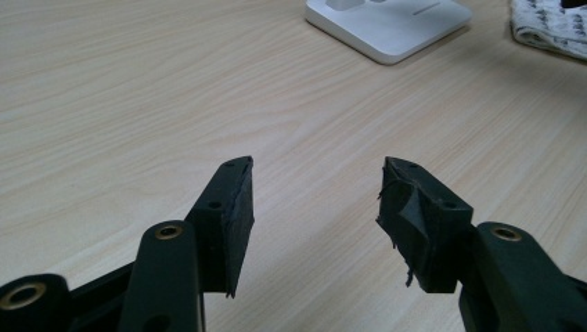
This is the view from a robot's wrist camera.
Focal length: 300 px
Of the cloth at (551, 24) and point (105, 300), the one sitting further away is the cloth at (551, 24).
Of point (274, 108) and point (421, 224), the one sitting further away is point (274, 108).
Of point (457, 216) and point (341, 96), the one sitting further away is point (341, 96).
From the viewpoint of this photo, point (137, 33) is 28.4 cm away.
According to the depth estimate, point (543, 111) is 25.3 cm from the camera.
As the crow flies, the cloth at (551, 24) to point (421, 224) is 41.1 cm.
